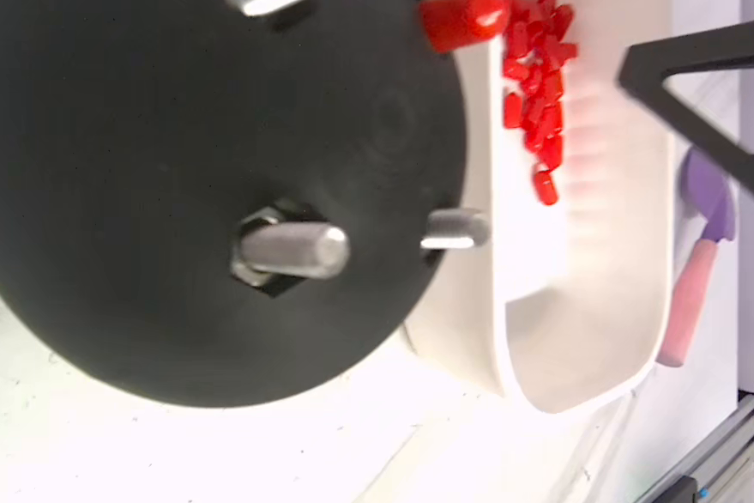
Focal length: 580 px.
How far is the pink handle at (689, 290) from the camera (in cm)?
46.4
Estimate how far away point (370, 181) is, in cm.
11.1
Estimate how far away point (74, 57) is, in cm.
9.4
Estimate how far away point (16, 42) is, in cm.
9.5
